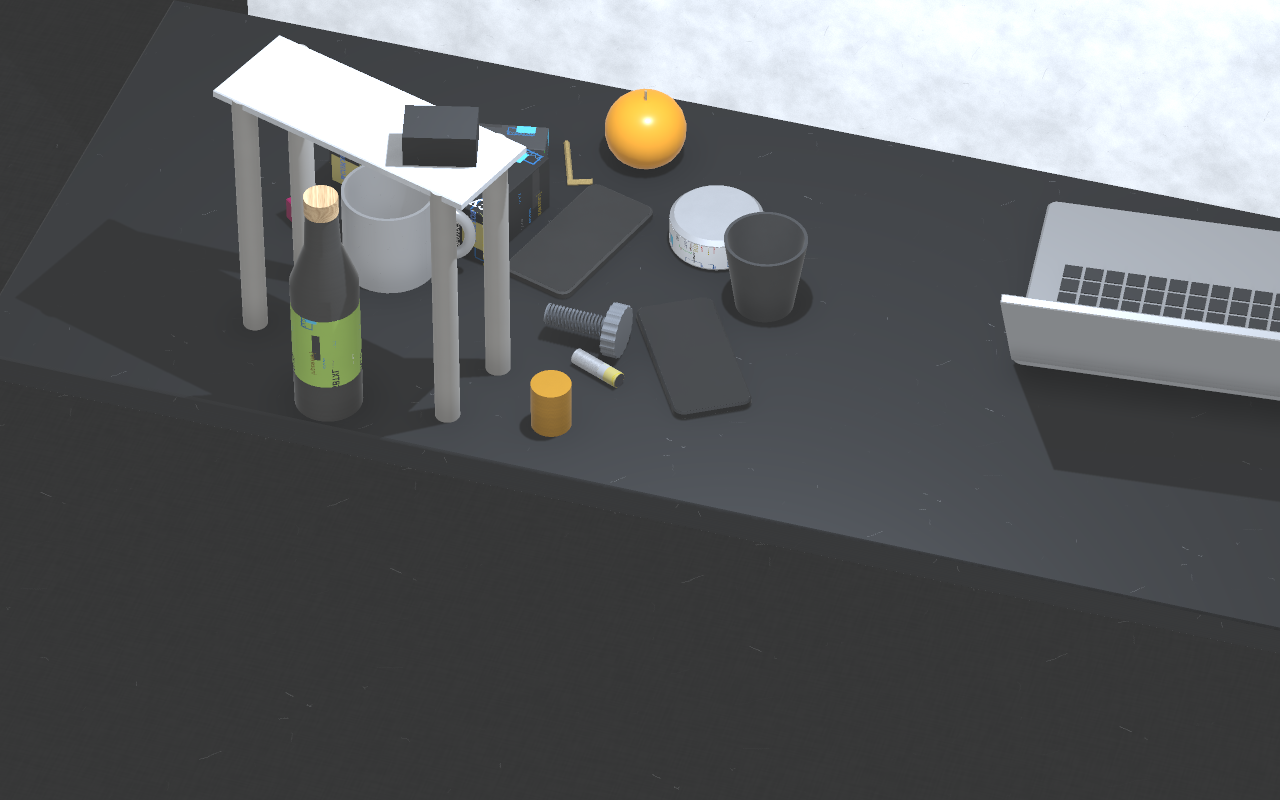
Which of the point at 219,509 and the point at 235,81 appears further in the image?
the point at 219,509

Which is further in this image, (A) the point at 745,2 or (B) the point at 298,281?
(A) the point at 745,2

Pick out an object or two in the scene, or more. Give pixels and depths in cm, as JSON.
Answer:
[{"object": "mug", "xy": [390, 231], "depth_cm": 514.4}, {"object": "cylinder", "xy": [551, 403], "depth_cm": 502.6}]

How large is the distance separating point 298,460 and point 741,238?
0.908 m

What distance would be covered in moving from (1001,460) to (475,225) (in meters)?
0.530

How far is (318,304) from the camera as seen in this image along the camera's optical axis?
4975 millimetres

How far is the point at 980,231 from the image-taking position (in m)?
5.260

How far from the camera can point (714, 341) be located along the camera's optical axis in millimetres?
5134

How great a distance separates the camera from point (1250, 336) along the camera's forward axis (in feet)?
16.076

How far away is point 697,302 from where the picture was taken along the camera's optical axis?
5.173 meters

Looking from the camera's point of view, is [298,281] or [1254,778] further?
[1254,778]

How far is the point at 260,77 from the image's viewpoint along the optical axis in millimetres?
5007

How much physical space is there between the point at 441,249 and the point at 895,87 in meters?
0.801

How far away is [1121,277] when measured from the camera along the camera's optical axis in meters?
5.193

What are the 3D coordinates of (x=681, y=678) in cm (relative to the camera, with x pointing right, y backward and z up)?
(4.1, -570.2, -27.3)

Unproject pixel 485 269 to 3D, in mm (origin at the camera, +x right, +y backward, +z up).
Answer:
(-134, -5036, 113)

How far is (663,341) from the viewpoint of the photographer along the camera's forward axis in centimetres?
513.3

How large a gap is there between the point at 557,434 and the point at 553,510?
83.2cm
